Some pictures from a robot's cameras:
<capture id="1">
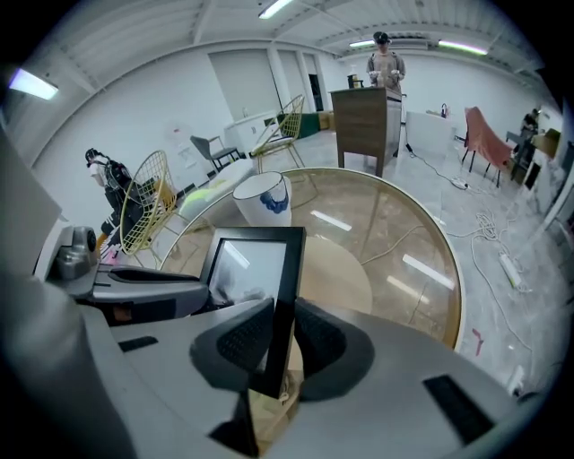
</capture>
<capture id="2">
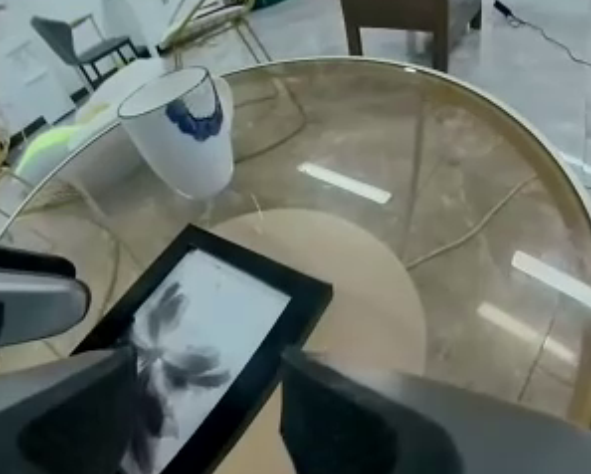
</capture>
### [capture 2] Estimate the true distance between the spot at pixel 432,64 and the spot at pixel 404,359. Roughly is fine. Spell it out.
One hundred nineteen centimetres.

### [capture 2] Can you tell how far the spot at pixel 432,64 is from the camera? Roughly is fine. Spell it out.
One hundred eleven centimetres.

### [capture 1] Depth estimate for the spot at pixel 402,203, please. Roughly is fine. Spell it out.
Twenty-four centimetres.

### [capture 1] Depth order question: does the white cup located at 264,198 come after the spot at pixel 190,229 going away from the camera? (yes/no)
No.

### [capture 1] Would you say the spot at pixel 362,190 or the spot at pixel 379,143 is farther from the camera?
The spot at pixel 379,143.

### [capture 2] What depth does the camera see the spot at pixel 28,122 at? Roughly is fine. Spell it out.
One hundred eighty-six centimetres.

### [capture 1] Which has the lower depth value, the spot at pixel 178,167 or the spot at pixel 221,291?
The spot at pixel 221,291.

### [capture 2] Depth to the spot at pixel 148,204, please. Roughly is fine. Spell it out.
Forty-seven centimetres.

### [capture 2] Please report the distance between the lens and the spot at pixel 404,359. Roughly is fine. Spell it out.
Thirty-eight centimetres.

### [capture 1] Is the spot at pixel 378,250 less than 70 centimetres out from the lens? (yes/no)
Yes.

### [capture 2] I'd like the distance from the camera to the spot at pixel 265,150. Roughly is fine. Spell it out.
Forty-nine centimetres.

